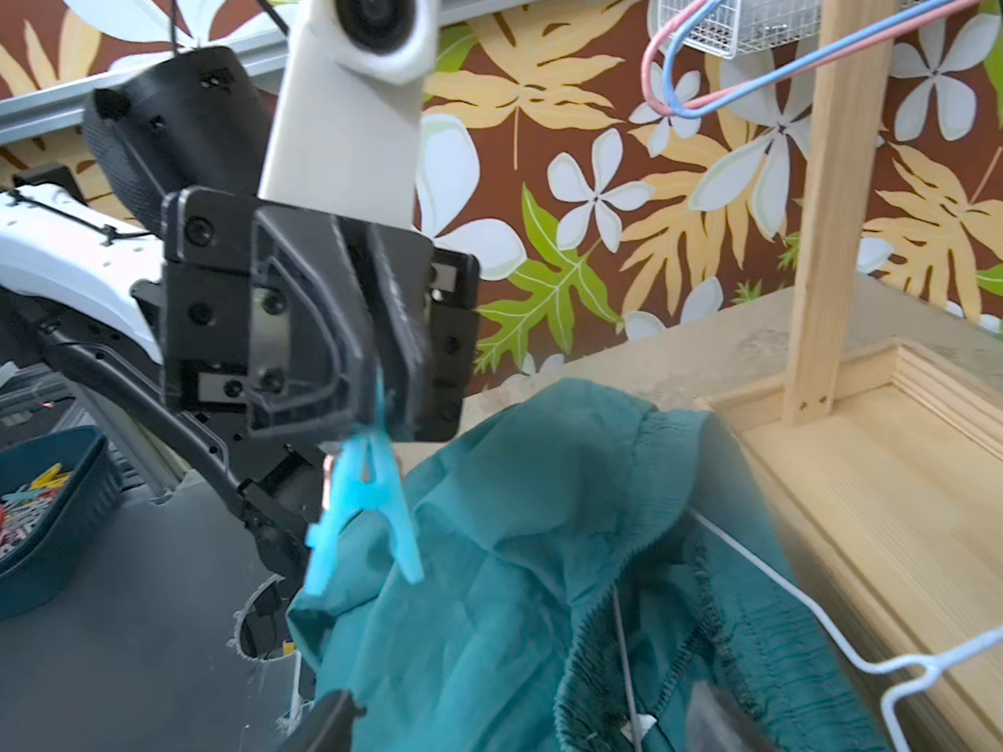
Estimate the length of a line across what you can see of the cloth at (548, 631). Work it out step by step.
Real size ≈ 28.1 cm
Endpoints: (294, 634), (820, 629)
Size in the image = √((820 - 294)² + (634 - 629)²) = 526 px
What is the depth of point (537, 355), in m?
0.784
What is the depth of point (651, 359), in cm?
69.3
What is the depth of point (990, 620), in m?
0.357
